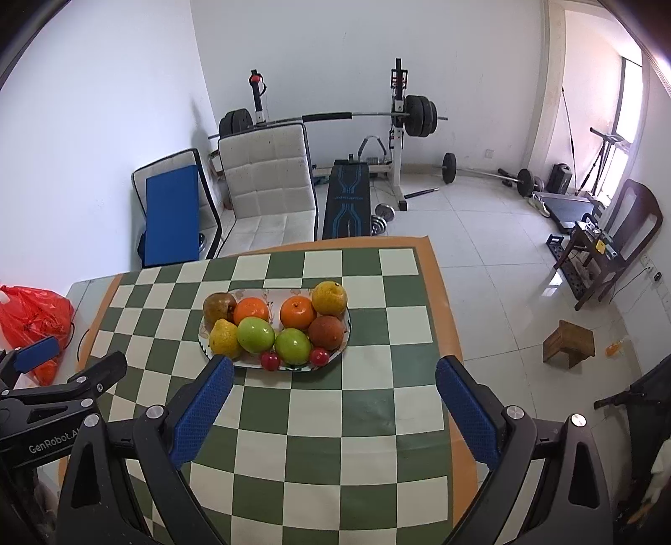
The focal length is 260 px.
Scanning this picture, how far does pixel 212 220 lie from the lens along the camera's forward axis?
3.803 ft

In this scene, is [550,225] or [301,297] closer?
[301,297]

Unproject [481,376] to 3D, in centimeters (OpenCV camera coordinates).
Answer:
(69.8, 43.3, 102.5)

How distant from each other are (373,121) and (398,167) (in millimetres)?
447

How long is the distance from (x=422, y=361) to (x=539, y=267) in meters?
1.671

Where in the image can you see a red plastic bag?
(33, 315)

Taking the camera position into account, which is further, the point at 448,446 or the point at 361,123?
the point at 361,123

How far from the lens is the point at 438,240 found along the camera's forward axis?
1602 mm

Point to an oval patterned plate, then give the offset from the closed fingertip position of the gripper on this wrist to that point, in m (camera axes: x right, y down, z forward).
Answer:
[276,295], offset (-0.107, -0.016, 0.346)

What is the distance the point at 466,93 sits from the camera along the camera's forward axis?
152.3cm

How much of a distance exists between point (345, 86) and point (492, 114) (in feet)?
4.403

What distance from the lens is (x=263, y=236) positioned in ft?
3.584

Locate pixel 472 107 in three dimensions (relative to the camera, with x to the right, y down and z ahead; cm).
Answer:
(121.0, -154.8, 162.4)

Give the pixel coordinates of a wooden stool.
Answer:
(568, 342)

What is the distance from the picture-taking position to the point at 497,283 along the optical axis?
1350 millimetres

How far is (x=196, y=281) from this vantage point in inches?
21.32

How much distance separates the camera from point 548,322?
1.138 metres

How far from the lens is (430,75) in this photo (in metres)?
1.453

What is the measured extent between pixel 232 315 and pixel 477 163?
2615 mm
